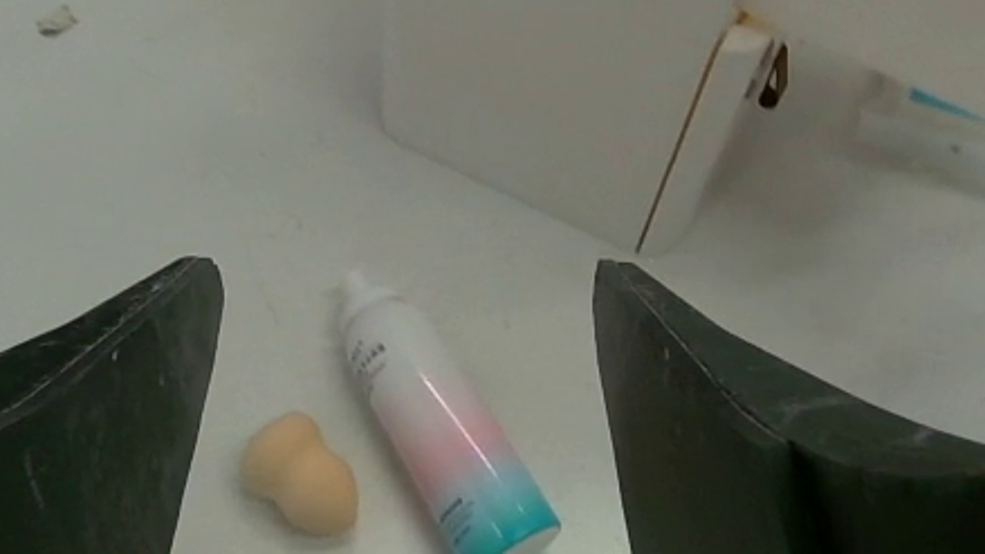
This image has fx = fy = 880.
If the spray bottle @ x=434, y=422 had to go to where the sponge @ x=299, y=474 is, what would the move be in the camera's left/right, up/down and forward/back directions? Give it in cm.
5.7 cm to the left, then 2.0 cm down, then 0.8 cm back

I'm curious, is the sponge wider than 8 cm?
No

